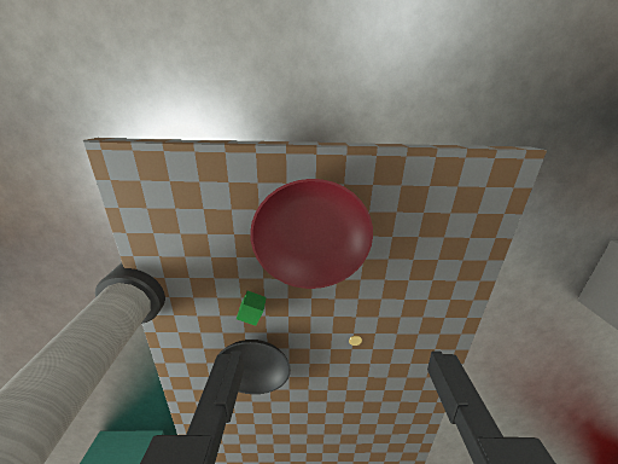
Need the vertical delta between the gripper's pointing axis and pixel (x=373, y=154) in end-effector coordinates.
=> Go 2.6 in up.
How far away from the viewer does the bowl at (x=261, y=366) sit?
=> Somewhere near 18.8 in.
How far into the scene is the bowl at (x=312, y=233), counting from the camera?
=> The camera is 14.4 in from the bowl at (x=312, y=233).
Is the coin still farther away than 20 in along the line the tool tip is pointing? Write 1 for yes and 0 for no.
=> 0
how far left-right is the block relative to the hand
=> Just about 3.9 in left.
